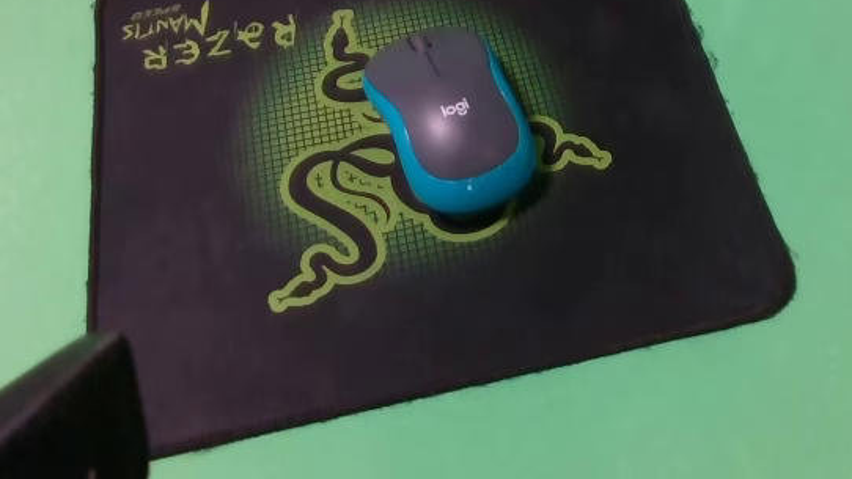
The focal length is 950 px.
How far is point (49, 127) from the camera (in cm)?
41.9
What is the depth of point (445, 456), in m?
0.333
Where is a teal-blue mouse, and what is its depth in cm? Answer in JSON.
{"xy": [447, 118], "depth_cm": 36.2}
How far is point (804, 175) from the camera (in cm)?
38.4
